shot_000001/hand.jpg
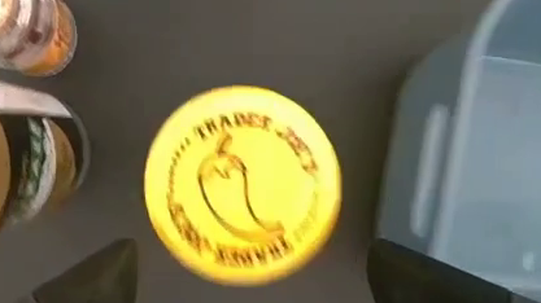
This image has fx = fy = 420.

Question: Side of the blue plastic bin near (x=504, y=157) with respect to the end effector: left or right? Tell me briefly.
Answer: Going by the photo, right.

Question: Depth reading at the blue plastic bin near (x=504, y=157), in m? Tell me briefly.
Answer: Roughly 0.211 m from the viewpoint.

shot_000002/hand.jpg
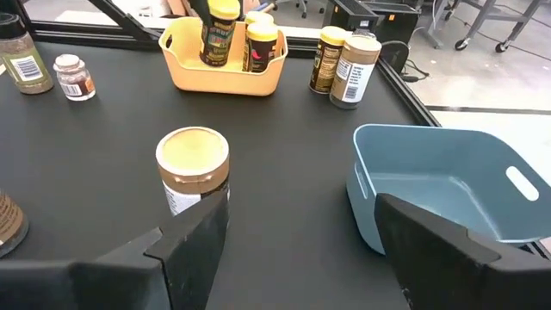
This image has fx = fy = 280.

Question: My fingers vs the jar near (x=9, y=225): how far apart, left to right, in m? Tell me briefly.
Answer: 0.253 m left, more or less.

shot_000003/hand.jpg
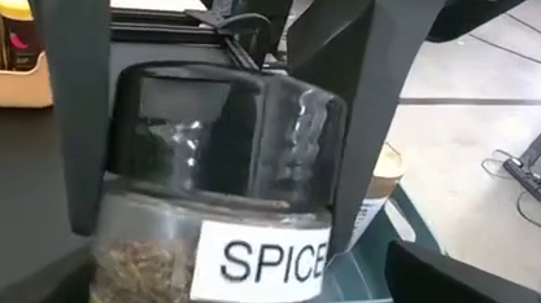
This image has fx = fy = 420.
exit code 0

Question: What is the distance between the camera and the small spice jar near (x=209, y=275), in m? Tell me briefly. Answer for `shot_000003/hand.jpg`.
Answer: Roughly 0.064 m from the viewpoint.

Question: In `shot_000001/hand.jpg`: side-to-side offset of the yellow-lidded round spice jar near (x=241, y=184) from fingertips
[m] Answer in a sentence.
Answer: It comes to 0.003 m left.

